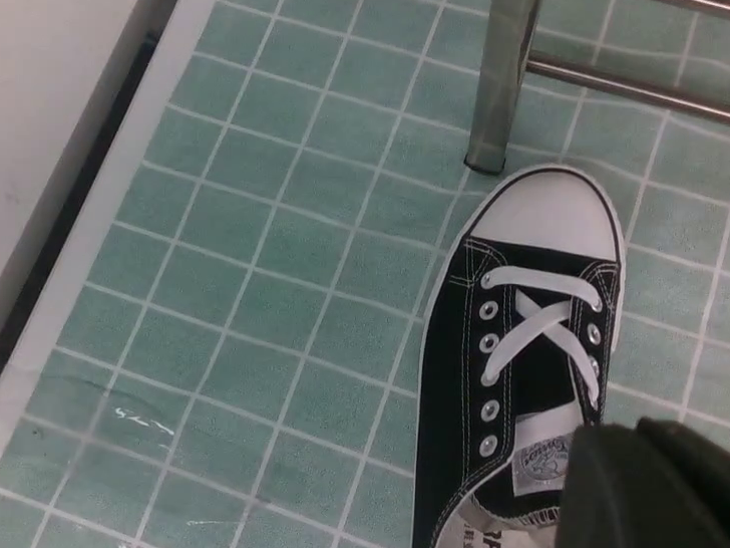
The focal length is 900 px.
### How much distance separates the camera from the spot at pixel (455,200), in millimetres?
532 mm

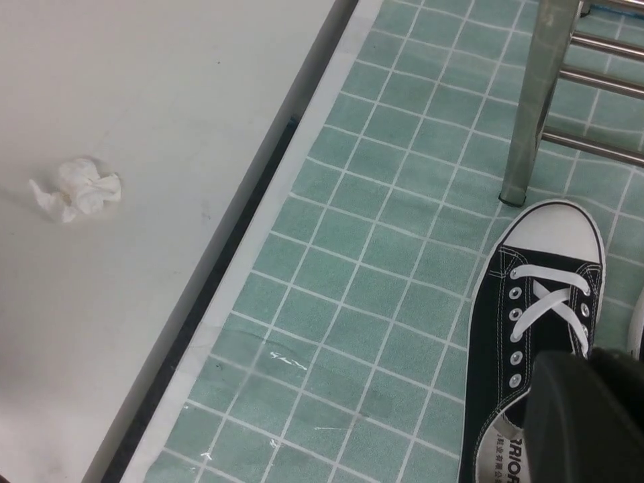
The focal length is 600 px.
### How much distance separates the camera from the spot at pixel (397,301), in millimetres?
518 mm

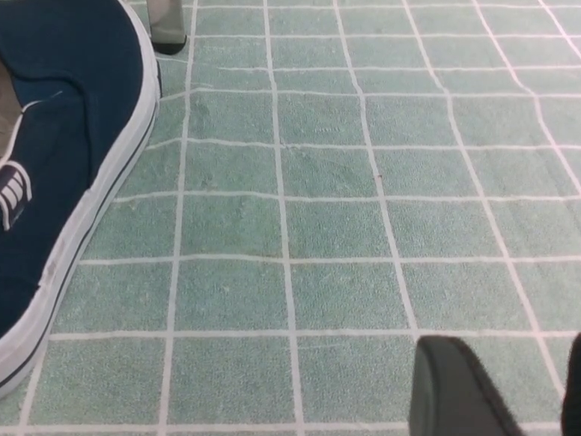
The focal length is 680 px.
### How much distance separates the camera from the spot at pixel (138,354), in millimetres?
254 mm

